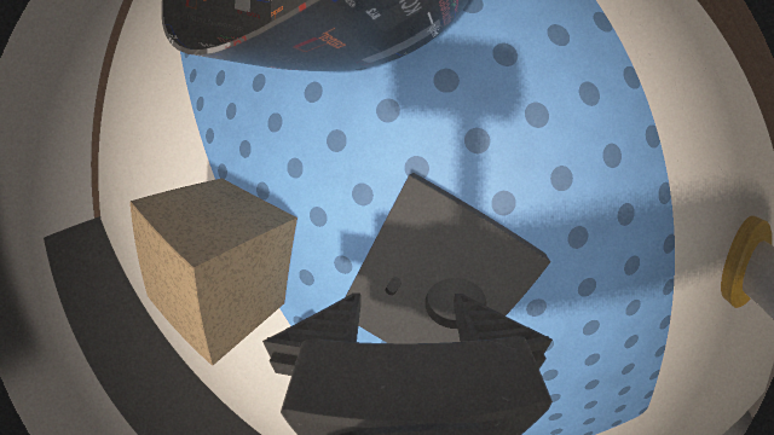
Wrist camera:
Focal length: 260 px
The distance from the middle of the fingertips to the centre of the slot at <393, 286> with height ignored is 1.9 centimetres.
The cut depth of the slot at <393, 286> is 0.4 centimetres.
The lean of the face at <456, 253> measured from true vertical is 90°.
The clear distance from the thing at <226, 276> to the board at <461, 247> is 5.6 centimetres.
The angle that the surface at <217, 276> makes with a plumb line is 0°.
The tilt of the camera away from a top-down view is 23°.
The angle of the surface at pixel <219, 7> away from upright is 6°.
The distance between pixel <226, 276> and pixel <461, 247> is 14.0 centimetres.
